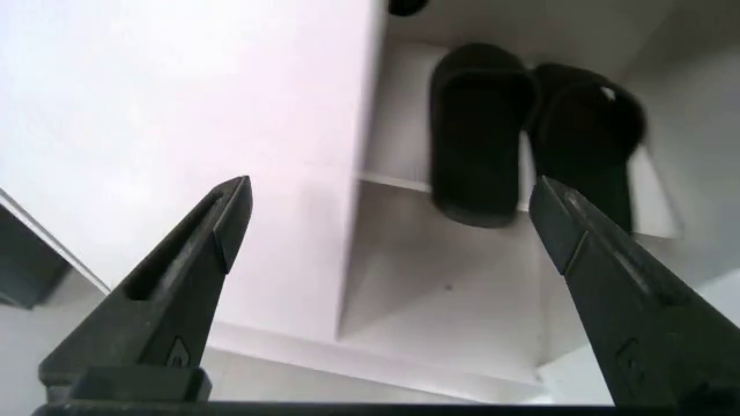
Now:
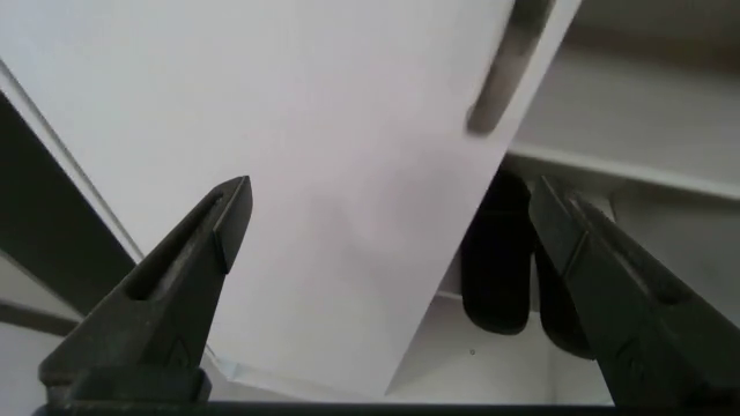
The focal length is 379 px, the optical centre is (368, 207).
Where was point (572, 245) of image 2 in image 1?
on the gripper
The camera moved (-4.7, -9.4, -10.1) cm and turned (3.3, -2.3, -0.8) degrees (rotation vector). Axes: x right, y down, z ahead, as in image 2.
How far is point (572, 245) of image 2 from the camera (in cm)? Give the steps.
Same point in image 1: it moves with the camera, so can't triangulate
Depth ≈ 10.3 cm
